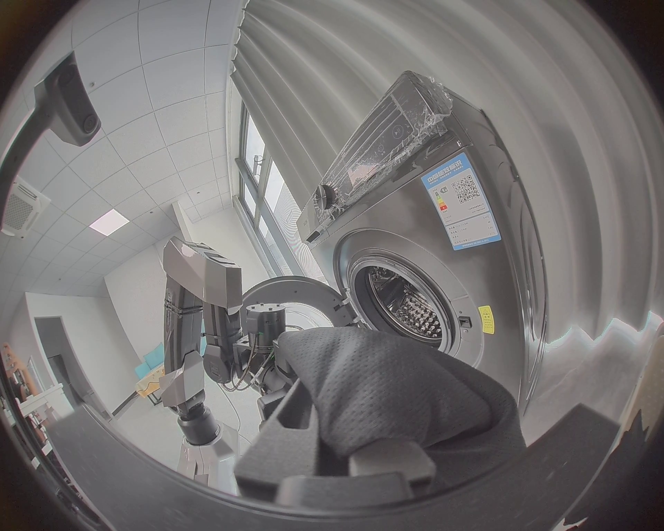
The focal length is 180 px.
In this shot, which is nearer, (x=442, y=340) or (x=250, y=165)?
(x=442, y=340)

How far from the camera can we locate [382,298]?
0.622 m

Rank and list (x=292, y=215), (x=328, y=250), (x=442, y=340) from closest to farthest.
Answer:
(x=442, y=340) → (x=328, y=250) → (x=292, y=215)

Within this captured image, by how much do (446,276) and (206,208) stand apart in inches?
176.88

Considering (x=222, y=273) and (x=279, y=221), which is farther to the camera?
(x=279, y=221)

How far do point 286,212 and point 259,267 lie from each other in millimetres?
2019

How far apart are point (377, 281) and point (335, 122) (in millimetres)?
786

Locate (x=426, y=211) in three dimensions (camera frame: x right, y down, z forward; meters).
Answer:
(0.131, -0.075, 0.229)

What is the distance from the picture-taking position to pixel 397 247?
317mm

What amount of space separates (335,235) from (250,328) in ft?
1.019

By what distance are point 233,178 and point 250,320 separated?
378.6 cm

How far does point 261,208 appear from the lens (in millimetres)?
2758

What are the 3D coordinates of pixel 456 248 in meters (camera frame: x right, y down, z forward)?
(0.169, -0.023, 0.215)

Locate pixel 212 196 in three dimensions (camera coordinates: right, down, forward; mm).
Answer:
(-2490, -1420, 3151)

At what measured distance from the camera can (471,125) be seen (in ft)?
0.513

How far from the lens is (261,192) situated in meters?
2.581

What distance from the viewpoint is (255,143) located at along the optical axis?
1.992 m

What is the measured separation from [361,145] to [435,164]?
0.128 meters

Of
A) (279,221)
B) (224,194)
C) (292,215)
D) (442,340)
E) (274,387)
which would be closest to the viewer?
(274,387)

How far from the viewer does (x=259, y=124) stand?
1185mm

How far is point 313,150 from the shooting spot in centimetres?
93.2

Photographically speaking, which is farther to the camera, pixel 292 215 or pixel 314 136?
pixel 292 215

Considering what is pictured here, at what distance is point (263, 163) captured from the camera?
2.026 metres
